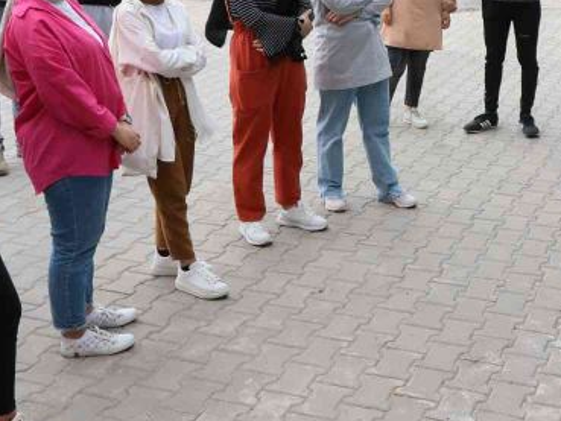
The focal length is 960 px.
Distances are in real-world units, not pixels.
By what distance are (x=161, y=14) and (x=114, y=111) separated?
0.78 meters

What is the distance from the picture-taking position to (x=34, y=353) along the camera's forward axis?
417 cm

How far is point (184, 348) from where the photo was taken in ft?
13.6

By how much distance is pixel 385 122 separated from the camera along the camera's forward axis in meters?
5.47

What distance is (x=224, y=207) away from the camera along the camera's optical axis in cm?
573

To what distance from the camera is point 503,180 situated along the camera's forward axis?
595cm

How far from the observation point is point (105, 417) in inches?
145

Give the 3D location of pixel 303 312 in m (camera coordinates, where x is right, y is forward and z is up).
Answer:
(0.11, 4.38, -0.45)

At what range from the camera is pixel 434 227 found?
5.28m

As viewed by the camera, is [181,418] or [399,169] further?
[399,169]

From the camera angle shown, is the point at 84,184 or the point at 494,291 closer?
the point at 84,184

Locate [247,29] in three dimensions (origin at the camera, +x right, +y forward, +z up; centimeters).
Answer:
(-17, 477, 90)

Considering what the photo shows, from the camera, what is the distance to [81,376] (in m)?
3.98

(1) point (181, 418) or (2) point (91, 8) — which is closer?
(1) point (181, 418)

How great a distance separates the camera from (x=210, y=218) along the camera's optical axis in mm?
5570

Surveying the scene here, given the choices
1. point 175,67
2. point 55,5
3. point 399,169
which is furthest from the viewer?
point 399,169

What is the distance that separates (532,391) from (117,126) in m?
1.86

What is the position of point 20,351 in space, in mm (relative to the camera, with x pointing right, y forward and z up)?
(-1063, 4203, -577)

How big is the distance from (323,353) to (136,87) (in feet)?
4.59

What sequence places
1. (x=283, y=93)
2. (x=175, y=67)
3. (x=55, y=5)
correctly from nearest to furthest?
(x=55, y=5) < (x=175, y=67) < (x=283, y=93)

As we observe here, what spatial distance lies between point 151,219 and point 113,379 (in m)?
1.77

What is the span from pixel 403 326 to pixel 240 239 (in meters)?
1.32

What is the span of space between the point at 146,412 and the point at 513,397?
1361mm
